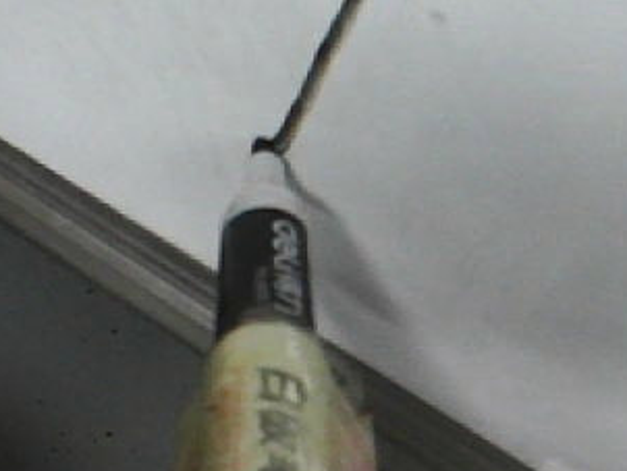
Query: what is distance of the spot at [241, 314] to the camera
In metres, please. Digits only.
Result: 0.139
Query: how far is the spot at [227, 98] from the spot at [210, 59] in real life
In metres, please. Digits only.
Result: 0.008
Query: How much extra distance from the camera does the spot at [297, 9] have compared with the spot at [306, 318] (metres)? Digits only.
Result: 0.030
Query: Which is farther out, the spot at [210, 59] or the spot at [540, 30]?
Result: spot at [210, 59]
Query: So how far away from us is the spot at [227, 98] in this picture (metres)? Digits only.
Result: 0.187
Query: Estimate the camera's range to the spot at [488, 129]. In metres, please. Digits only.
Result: 0.160
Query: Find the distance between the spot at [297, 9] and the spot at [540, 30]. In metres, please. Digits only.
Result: 0.042
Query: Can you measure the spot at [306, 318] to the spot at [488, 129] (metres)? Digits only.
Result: 0.044
